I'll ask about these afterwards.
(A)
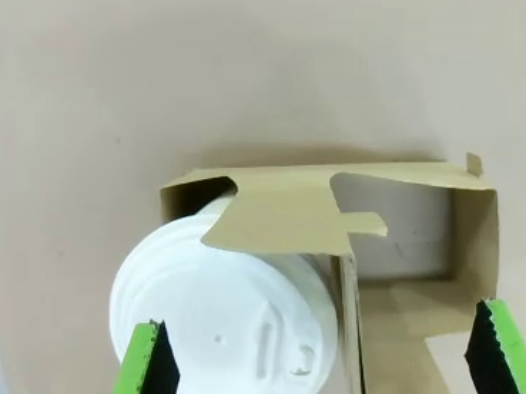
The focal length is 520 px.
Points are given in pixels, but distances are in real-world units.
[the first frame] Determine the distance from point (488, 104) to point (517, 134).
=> 3.1 cm
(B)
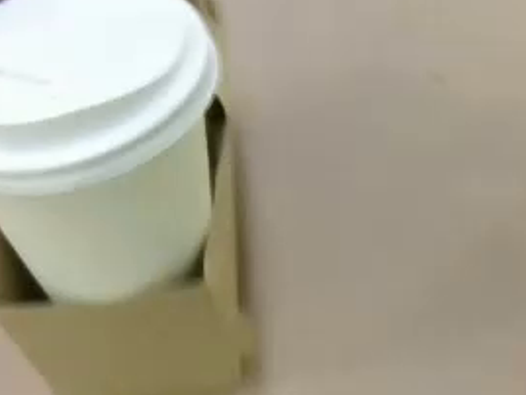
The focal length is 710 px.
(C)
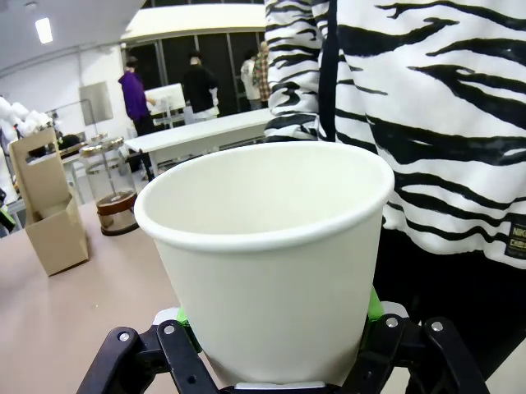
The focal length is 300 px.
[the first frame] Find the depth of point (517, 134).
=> 34.0 cm
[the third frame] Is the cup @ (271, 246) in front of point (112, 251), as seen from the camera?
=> Yes
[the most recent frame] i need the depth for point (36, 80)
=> 432.1 cm
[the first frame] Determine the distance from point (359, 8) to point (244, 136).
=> 11.8 cm
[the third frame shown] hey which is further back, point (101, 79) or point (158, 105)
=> Point (101, 79)
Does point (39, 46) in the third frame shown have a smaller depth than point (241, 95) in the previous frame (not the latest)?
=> No
